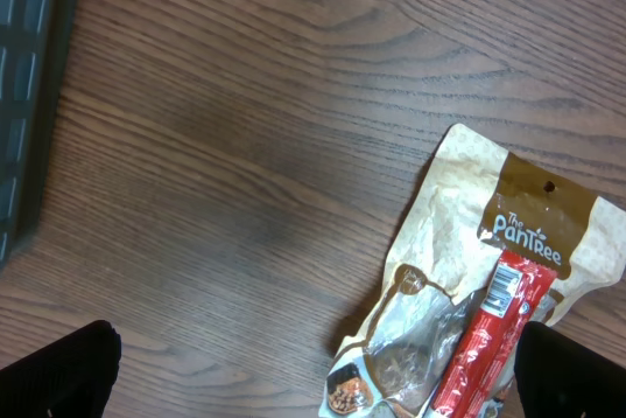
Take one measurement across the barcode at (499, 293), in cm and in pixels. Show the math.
Actual size ≈ 3.3 cm
Edges: (492, 313), (510, 268)
Size in pixels = sqrt((510 - 492)^2 + (313 - 268)^2) = 48 px
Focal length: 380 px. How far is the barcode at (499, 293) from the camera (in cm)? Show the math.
Distance from the camera = focal length * actual size / size in pixels = 380 * 3.3 / 48 = 26.1 cm
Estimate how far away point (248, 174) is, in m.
0.263
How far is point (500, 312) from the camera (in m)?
0.254
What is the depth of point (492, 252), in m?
0.246
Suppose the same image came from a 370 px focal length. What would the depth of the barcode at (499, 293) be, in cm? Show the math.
Distance from the camera = focal length * actual size / size in pixels = 370 * 3.3 / 48 = 25.4 cm
